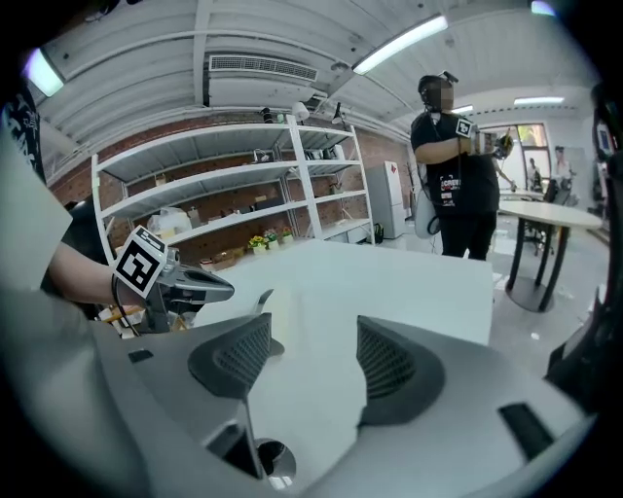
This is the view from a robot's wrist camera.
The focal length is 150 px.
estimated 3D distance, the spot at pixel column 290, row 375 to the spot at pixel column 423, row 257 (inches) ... 16.0
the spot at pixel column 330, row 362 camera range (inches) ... 6.4
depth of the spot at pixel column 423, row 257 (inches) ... 13.6
